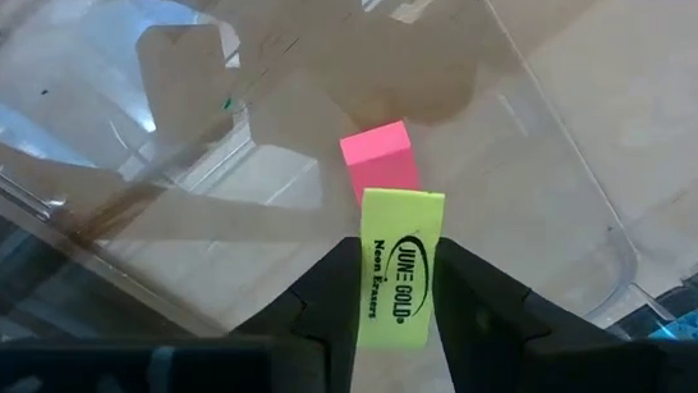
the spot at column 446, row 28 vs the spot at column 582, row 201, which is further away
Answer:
The spot at column 582, row 201
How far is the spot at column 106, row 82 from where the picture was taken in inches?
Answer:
~4.8 in
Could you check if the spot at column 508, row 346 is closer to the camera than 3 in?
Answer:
Yes
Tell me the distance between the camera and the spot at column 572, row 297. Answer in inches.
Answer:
~7.4 in
